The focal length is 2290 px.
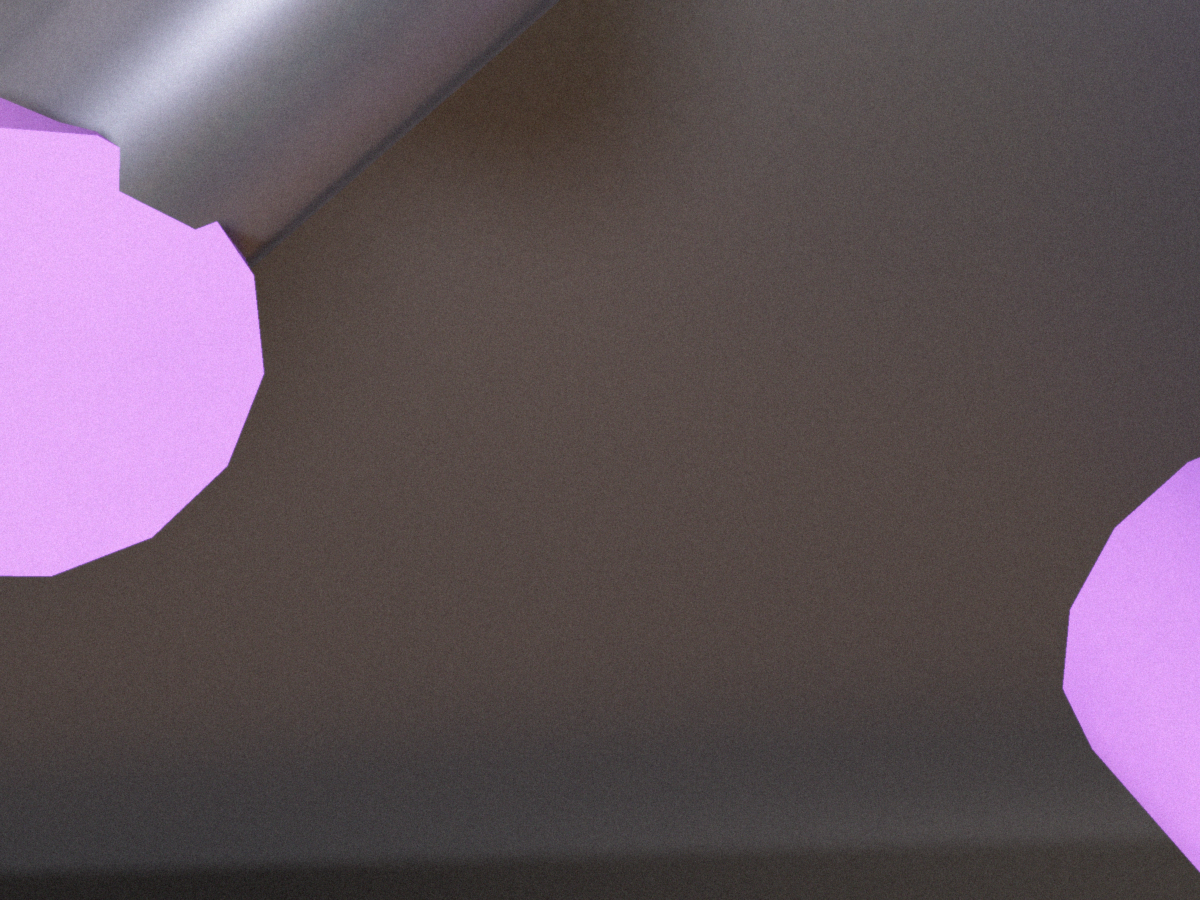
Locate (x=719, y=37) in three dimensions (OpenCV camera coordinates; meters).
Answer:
(0.024, -0.085, 0.470)

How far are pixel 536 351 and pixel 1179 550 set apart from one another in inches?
8.27

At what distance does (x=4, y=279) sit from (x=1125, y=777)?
0.617ft

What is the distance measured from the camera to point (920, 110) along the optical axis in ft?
1.544

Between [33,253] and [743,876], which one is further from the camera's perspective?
[743,876]

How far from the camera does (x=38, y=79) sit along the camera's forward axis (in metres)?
0.302

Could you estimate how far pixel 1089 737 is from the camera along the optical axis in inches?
14.71

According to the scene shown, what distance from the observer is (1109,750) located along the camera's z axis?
362 millimetres

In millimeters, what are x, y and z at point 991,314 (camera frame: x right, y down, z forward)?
(85, -29, 495)

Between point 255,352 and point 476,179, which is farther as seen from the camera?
point 476,179

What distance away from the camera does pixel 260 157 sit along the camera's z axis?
30.3 cm

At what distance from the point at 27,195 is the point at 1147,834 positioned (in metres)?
0.370

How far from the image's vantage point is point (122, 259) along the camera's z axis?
0.308 m

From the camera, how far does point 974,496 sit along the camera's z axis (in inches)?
20.65

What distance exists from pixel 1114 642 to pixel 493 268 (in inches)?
8.09

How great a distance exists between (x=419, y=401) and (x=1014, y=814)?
0.184 metres

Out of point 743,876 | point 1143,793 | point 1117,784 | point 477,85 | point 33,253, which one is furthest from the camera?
point 743,876

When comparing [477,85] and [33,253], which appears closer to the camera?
[33,253]

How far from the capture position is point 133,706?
62.3cm

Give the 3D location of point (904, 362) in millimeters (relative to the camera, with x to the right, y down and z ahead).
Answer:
(67, -19, 507)

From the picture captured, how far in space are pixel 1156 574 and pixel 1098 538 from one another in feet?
0.591

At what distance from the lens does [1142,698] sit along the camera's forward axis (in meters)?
0.344

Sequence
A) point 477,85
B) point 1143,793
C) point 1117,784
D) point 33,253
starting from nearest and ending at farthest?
point 33,253, point 1143,793, point 477,85, point 1117,784
